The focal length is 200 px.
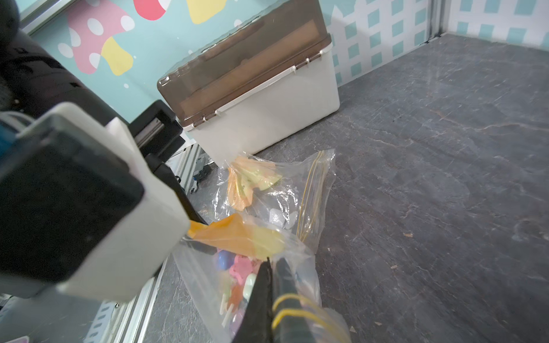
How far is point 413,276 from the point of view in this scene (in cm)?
20.6

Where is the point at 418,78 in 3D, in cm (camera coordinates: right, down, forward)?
(29.8, -18.1, 41.0)

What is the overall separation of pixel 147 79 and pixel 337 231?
595mm

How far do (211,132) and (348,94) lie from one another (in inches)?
13.22

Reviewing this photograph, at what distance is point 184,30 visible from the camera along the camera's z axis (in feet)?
1.56

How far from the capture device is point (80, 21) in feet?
1.44

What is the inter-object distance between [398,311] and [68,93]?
303mm

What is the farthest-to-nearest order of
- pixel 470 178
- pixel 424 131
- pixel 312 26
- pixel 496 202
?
pixel 312 26 > pixel 424 131 > pixel 470 178 > pixel 496 202

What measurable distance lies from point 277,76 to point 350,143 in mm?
178

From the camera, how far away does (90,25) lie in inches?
17.54

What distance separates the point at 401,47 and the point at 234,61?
509mm

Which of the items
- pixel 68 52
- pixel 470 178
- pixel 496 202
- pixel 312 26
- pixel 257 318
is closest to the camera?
pixel 257 318

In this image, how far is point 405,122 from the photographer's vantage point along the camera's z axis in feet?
1.14

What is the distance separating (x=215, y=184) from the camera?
0.46 meters

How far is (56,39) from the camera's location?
45.0 cm

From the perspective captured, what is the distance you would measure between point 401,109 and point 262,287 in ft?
1.34

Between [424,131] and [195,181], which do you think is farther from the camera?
[195,181]

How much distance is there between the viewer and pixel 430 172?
0.883 ft

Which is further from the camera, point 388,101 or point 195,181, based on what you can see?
point 195,181

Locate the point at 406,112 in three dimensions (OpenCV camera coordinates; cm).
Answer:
(24.0, -10.1, 35.9)

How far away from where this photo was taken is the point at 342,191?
0.31 meters

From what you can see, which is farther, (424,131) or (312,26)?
(312,26)

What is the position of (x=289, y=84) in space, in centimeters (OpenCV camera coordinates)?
(2.8, -15.9, 37.9)
